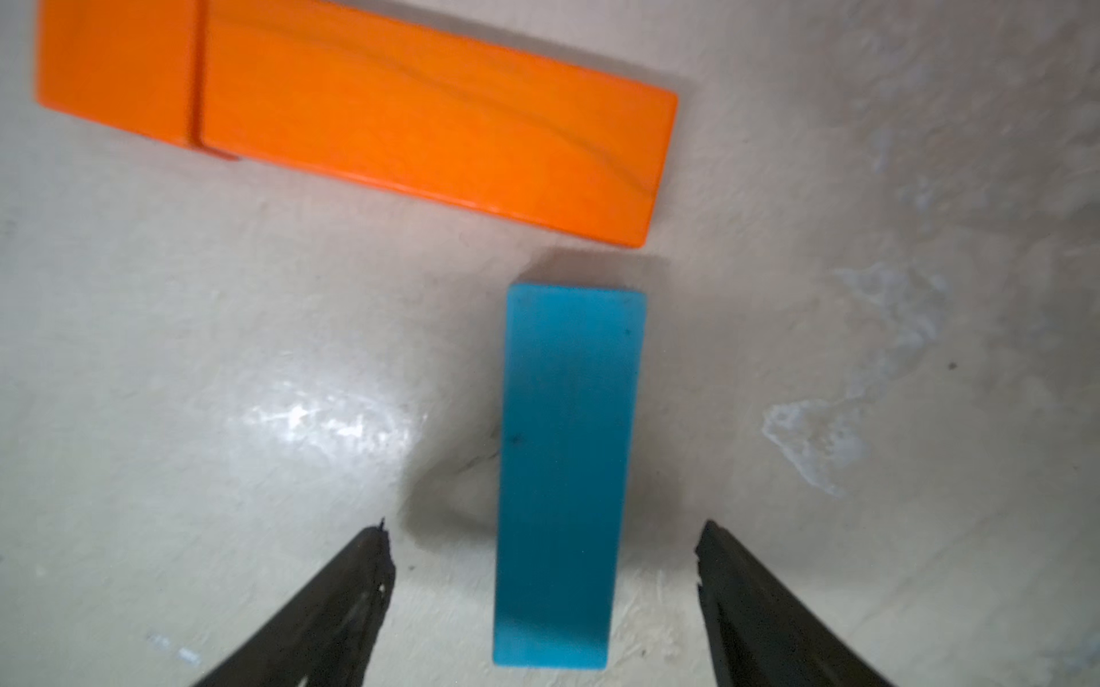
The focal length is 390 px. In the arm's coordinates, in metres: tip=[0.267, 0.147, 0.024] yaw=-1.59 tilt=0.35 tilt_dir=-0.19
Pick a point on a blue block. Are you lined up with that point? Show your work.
Blue block: pixel (574, 330)
Spot straight below the gripper: (546, 561)
Gap right in the image ≈ 0.005 m
Gap up in the image ≈ 0.054 m
Image right, in the arm's axes = (cos(yaw), sin(yaw)) = (cos(-1.59), sin(-1.59)) = (-0.019, -1.000)
Image up, in the arm's axes = (-sin(yaw), cos(yaw)) = (1.000, -0.019)
Move = gap right * image right + gap up * image up = 0.005 * (-0.019, -1.000) + 0.054 * (1.000, -0.019) = (0.054, -0.006) m
Target = tip + move = (0.267, 0.147) + (0.054, -0.006) = (0.321, 0.141) m
Distance to move = sqrt(0.054^2 + (-0.006)^2) = 0.054 m
Lined up (within 0.02 m)? 0.054 >= 0.02, so no
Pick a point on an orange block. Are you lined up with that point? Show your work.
Orange block: pixel (349, 94)
Spot straight below the gripper: (546, 561)
Gap right in the image ≈ -0.039 m
Gap up in the image ≈ 0.096 m
Image right, in the arm's axes = (cos(yaw), sin(yaw)) = (cos(-1.59), sin(-1.59)) = (-0.019, -1.000)
Image up, in the arm's axes = (-sin(yaw), cos(yaw)) = (1.000, -0.019)
Move = gap right * image right + gap up * image up = -0.039 * (-0.019, -1.000) + 0.096 * (1.000, -0.019) = (0.097, 0.037) m
Target = tip + move = (0.267, 0.147) + (0.097, 0.037) = (0.364, 0.184) m
Distance to move = sqrt(0.097^2 + 0.037^2) = 0.104 m
Lined up (within 0.02 m)? 0.104 >= 0.02, so no
